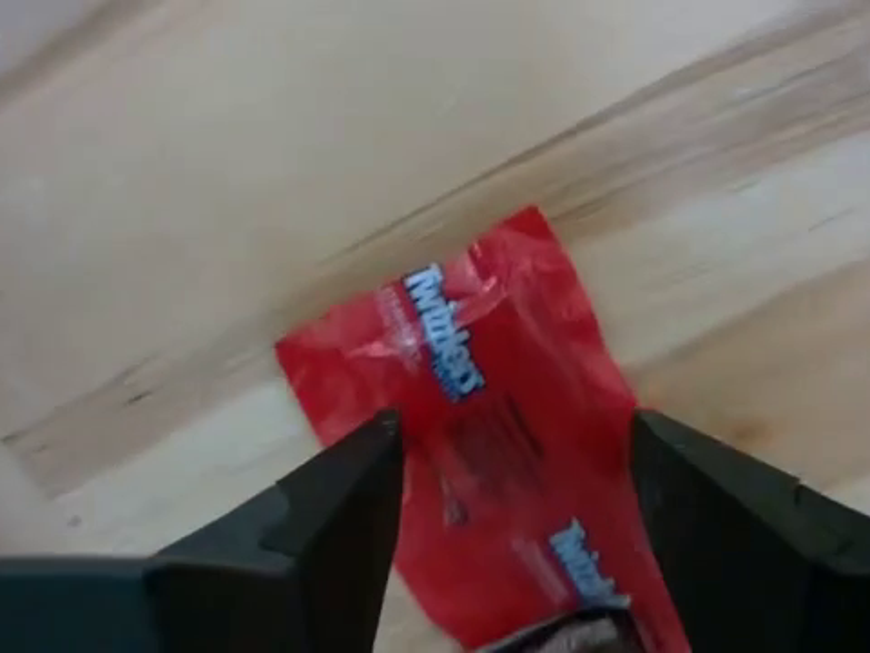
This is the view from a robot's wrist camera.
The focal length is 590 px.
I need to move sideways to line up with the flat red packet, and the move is 0.006 meters to the left.
